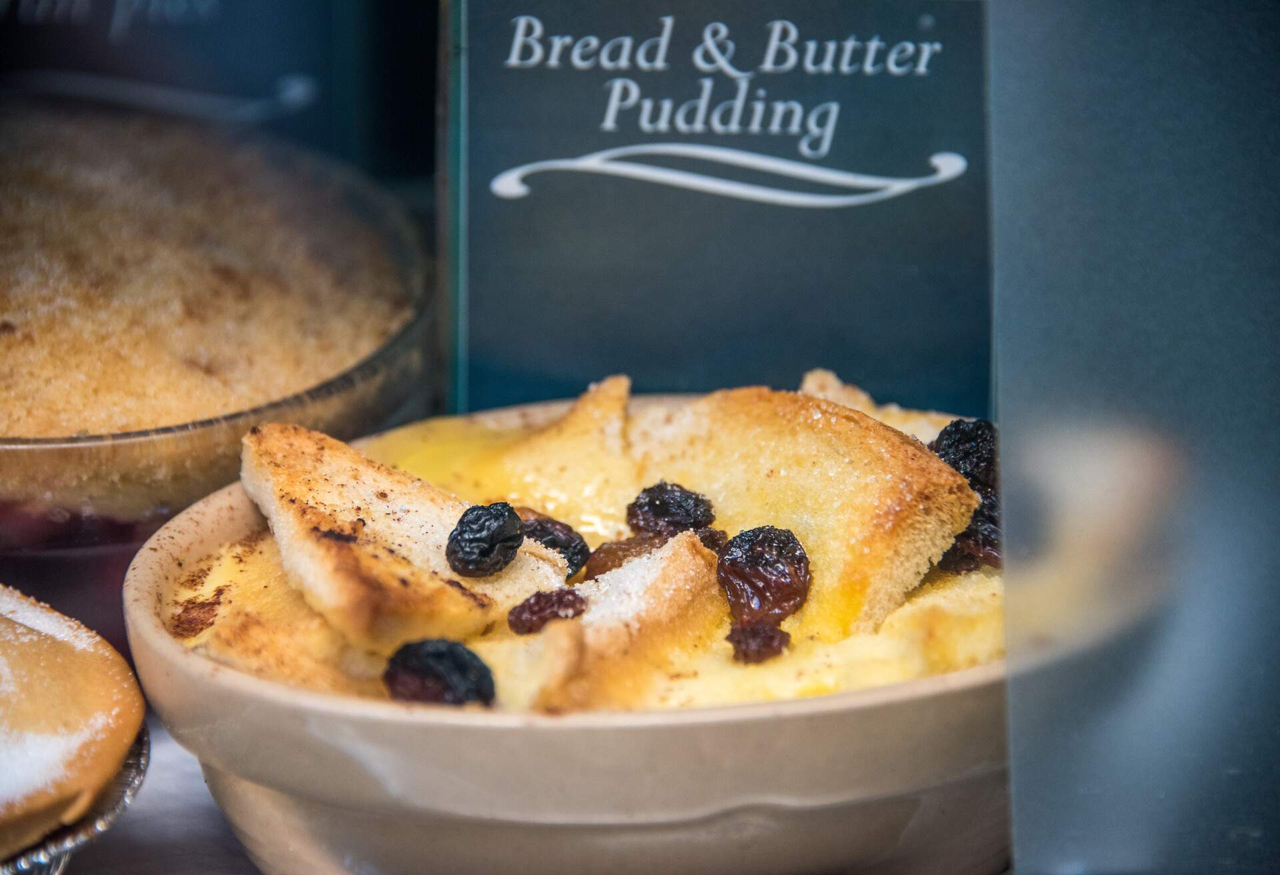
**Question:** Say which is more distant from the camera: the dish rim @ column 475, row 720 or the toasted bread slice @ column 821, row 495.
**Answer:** The toasted bread slice.

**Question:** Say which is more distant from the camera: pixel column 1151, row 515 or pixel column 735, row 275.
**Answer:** Pixel column 735, row 275.

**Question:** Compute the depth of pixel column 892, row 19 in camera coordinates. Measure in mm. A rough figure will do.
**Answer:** 361 mm.

